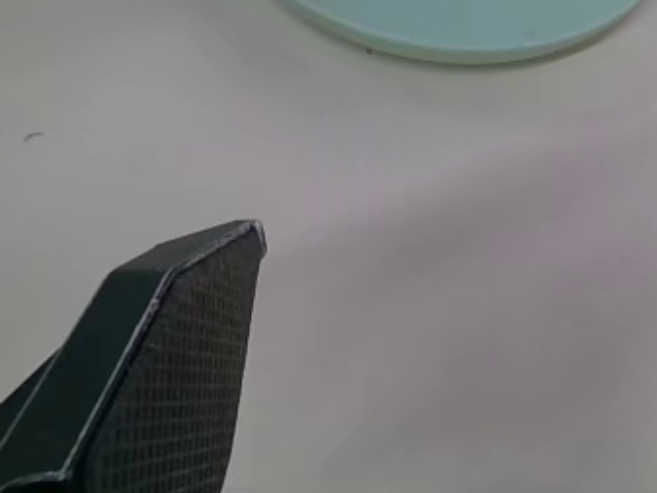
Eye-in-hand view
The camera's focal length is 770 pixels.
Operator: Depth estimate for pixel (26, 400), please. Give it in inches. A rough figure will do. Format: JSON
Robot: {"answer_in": 3}
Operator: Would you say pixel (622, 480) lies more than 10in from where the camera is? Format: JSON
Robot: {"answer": false}
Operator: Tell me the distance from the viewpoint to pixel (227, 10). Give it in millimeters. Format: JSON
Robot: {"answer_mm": 296}
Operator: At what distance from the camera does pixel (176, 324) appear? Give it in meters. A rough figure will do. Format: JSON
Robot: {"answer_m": 0.08}
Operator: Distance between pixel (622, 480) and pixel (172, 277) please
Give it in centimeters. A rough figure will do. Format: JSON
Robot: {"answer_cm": 18}
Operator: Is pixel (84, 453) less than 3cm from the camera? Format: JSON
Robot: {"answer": false}
